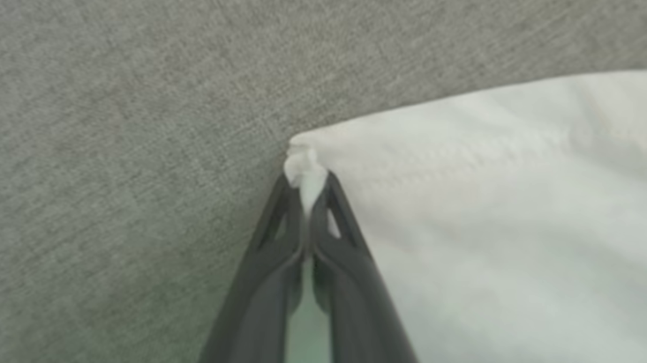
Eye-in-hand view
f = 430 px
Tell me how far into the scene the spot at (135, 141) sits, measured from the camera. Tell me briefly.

Depth: 9.0 centimeters.

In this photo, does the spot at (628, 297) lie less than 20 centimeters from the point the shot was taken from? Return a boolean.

True

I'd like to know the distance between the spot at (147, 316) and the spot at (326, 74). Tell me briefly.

Around 6.6 centimeters, point to point.

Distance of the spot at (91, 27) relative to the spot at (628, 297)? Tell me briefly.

Best guess: 13.9 centimeters.

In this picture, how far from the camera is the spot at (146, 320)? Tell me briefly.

9.2 centimeters or so.

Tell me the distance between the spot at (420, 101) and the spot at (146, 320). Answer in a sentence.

My estimate is 7.6 centimeters.

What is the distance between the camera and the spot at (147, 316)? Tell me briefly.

Somewhere near 9.2 centimeters.

